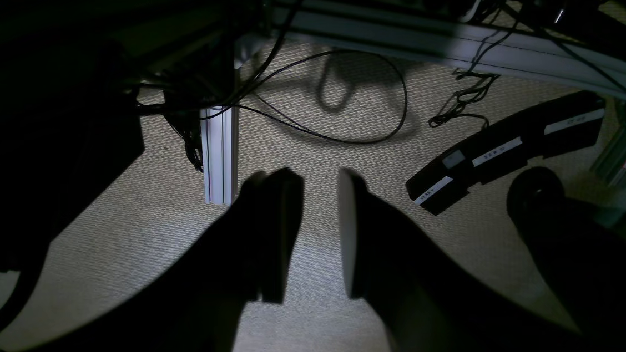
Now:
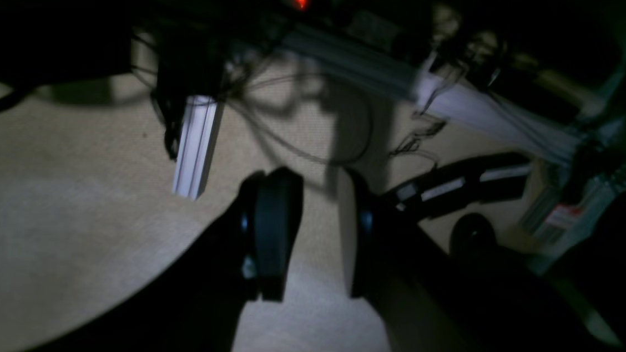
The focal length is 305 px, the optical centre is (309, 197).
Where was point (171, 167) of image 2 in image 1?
[199, 175]
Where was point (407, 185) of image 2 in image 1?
[453, 152]
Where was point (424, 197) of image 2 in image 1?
[475, 162]
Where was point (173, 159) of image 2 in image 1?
[199, 168]
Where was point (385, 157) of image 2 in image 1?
[426, 125]
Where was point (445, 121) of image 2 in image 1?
[494, 75]
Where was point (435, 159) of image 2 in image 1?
[485, 117]
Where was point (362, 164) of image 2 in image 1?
[400, 138]
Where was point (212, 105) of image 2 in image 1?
[227, 110]
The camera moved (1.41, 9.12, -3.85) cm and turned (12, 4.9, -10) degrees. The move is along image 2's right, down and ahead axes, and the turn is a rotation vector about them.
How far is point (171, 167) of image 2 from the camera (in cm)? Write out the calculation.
In image 1: (199, 175)
Lens distortion: small
With the camera's turn undone = (199, 175) rotated by (-12, -4.9, 10) degrees = (169, 217)
Parallax in y = 217 − 167 = 50 px
Pixels from centre = 217 − 197 = 20 px
Depth = (focal length × move down − pixels from centre × move ahead) ÷ parallax = (305 × 9.12 − 20 × (-3.85)) ÷ 50 = (2781.6 − (-77)) ÷ 50 = 2858.6 ÷ 50 = 57.2 cm
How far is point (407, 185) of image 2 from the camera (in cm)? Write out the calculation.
In image 1: (453, 152)
Lens distortion: small
With the camera's turn undone = (453, 152) rotated by (-12, -4.9, 10) degrees = (422, 239)
Parallax in y = 239 − 185 = 54 px
Pixels from centre = 239 − 197 = 42 px
Depth = (focal length × move down − pixels from centre × move ahead) ÷ parallax = (305 × 9.12 − 42 × (-3.85)) ÷ 54 = (2781.6 − (-161.7)) ÷ 54 = 2943.3 ÷ 54 = 54.5 cm
